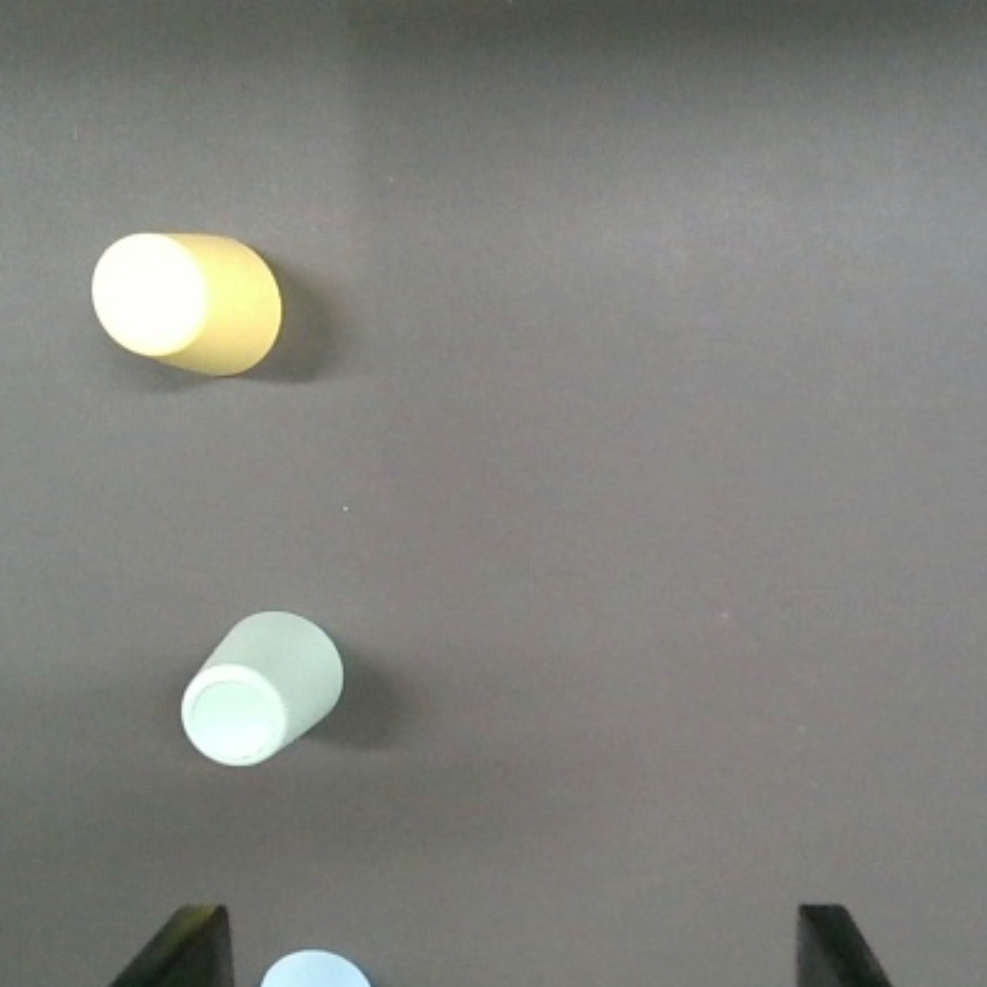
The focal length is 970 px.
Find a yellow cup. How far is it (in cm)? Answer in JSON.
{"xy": [190, 299], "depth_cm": 45.4}
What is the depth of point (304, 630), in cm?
57.0
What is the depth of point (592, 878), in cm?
61.5
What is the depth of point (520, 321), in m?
0.537
